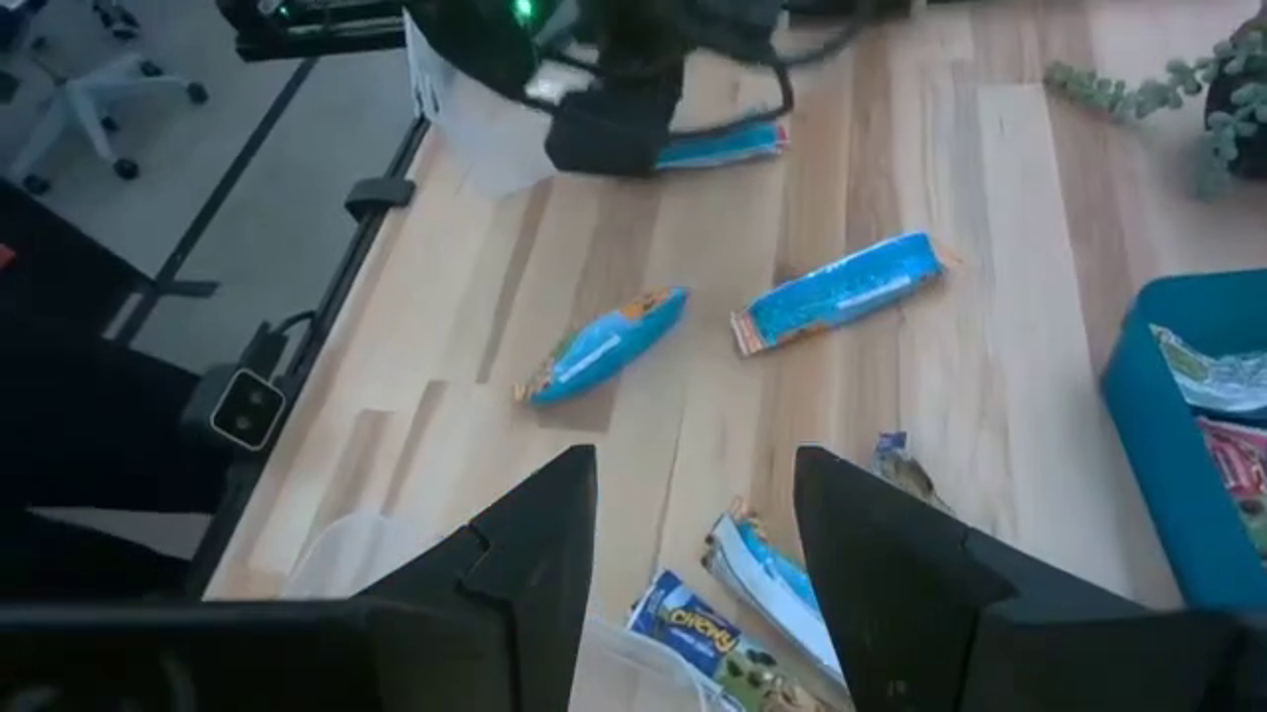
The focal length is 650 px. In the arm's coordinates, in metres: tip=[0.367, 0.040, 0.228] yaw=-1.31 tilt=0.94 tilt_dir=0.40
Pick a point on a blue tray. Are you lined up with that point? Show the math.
Blue tray: at (1208, 305)
Where the gripper would land, going straight down: (747, 660)
Offset right in the image ~ 0.229 m
Offset up in the image ~ 0.142 m
Image right, in the arm's axes = (cos(yaw), sin(yaw)) = (cos(-1.31), sin(-1.31)) = (0.258, -0.966)
Image up, in the arm's axes = (-sin(yaw), cos(yaw)) = (0.966, 0.258)
Move = offset right * image right + offset up * image up = 0.229 * (0.258, -0.966) + 0.142 * (0.966, 0.258) = (0.196, -0.185) m
New position = tip + move = (0.367, 0.040) + (0.196, -0.185) = (0.563, -0.145) m
Length of the move = sqrt(0.196**2 + (-0.185)**2) = 0.270 m
Lined up (within 0.02 m)? 0.270 >= 0.02, so no
